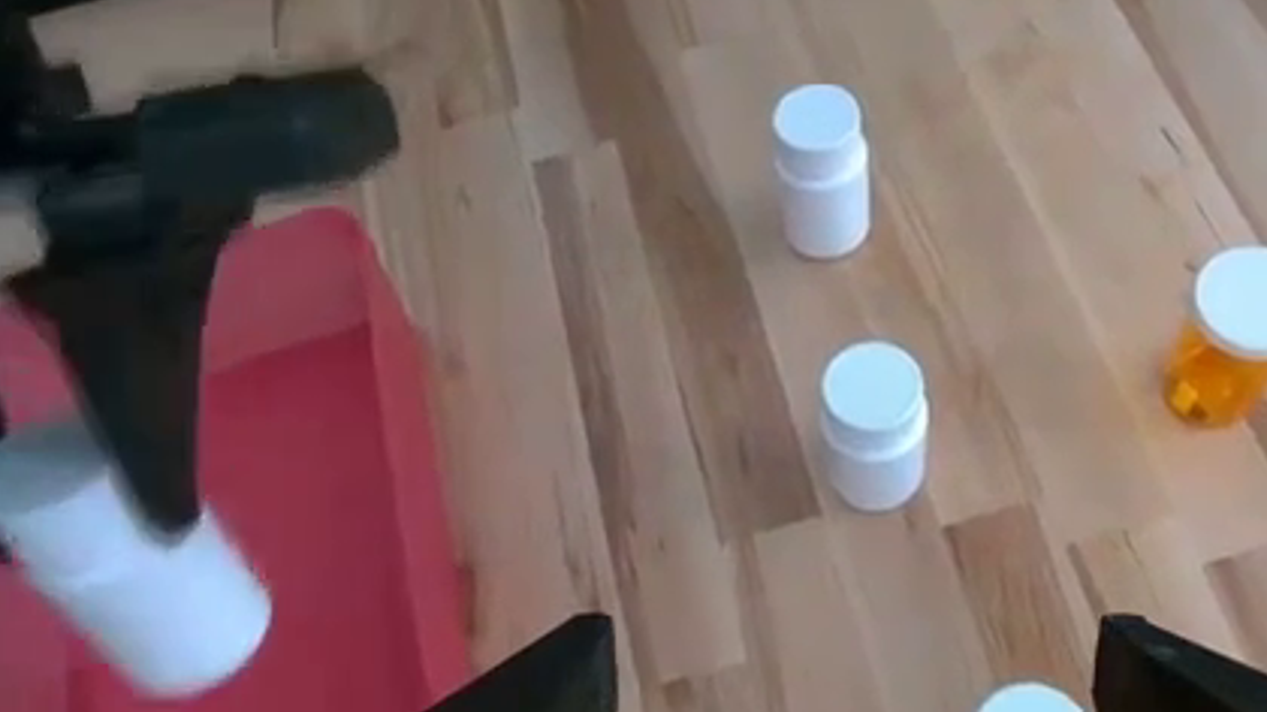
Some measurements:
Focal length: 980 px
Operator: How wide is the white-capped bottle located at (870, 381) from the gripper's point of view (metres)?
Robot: 0.038 m.
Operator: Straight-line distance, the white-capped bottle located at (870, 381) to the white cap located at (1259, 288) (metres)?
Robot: 0.144 m.
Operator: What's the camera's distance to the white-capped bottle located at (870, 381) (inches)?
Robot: 13.5 in.
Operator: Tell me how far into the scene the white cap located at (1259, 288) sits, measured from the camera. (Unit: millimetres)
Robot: 349 mm.
